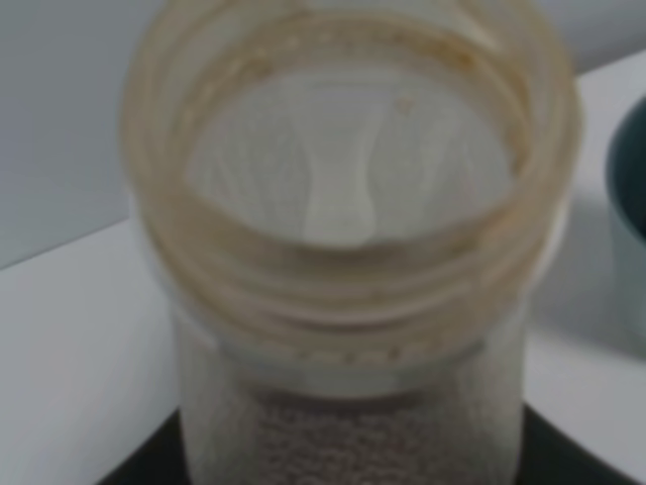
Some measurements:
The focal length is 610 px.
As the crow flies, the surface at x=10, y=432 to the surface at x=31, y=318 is 0.04m.
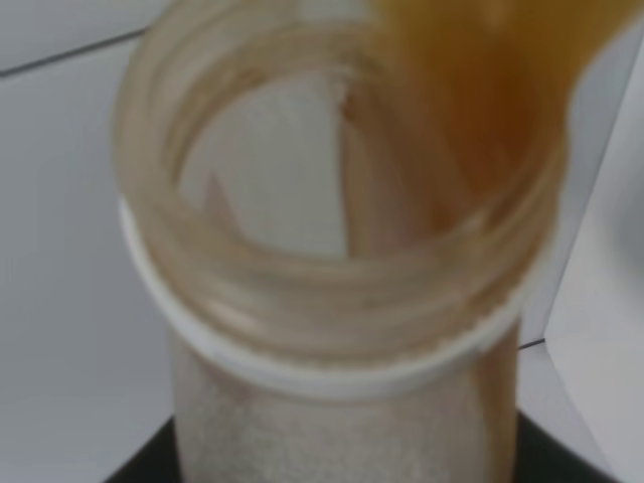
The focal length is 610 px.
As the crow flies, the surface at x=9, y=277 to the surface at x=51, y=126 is 0.08m.
